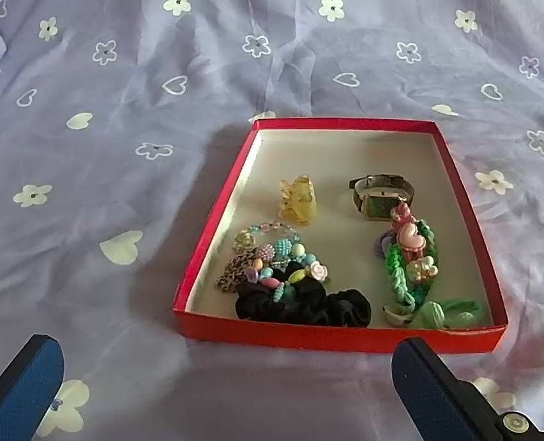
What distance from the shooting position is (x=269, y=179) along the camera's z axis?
0.395m

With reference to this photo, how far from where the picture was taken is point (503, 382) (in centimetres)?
19.5

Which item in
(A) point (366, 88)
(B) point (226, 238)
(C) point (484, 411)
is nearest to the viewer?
(C) point (484, 411)

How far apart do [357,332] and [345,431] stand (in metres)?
0.059

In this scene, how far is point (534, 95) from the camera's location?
0.536 meters

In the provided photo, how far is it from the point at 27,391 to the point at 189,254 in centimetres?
22.8

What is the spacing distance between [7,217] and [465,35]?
2.369 ft

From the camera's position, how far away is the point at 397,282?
251mm

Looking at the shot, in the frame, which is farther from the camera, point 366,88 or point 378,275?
point 366,88

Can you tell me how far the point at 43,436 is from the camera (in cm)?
16.6

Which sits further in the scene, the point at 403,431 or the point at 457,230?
the point at 457,230

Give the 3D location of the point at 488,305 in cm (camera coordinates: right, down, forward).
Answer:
(14.7, 5.6, 23.2)

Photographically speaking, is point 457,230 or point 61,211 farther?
point 61,211

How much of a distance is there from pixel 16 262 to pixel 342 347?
269 mm

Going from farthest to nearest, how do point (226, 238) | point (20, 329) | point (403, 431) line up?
point (226, 238) > point (20, 329) > point (403, 431)

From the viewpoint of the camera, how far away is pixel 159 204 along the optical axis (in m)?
0.348

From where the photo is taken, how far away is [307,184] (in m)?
0.342

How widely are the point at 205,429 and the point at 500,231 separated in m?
0.292

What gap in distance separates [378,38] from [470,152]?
10.59 inches

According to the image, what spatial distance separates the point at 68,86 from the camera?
0.521m

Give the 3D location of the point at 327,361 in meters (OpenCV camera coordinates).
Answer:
(0.036, 0.086, 0.230)

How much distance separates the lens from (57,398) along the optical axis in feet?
0.604

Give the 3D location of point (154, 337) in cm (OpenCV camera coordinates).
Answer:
(-7.5, 7.6, 23.9)
